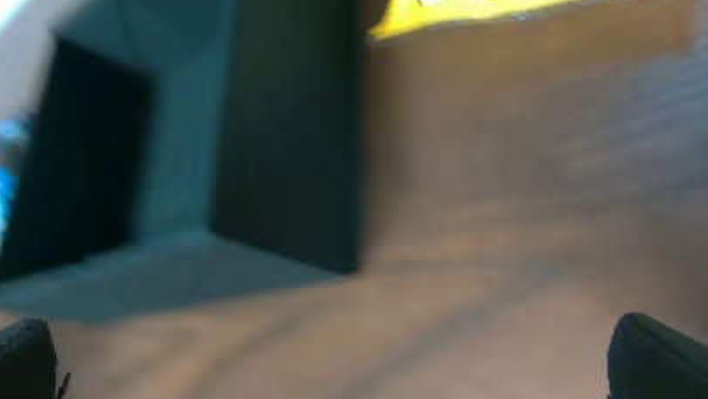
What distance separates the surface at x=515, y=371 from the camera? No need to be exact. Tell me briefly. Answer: The surface at x=515, y=371 sits 8 inches from the camera.
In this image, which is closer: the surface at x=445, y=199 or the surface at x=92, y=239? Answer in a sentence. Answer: In the depth comparison of the surface at x=445, y=199 and the surface at x=92, y=239, the closer one is the surface at x=445, y=199.
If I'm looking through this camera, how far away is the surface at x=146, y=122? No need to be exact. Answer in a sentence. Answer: The surface at x=146, y=122 lies at roughly 15 inches from the camera.
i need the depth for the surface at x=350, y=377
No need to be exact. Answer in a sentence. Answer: The range from the camera to the surface at x=350, y=377 is 9 inches.
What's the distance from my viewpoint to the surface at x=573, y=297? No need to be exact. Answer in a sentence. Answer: The range from the camera to the surface at x=573, y=297 is 7 inches.
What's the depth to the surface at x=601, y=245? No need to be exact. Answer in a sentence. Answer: The range from the camera to the surface at x=601, y=245 is 7 inches.
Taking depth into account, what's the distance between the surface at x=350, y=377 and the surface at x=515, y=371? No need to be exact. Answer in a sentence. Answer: The 3D distance between the surface at x=350, y=377 and the surface at x=515, y=371 comes to 3 inches.
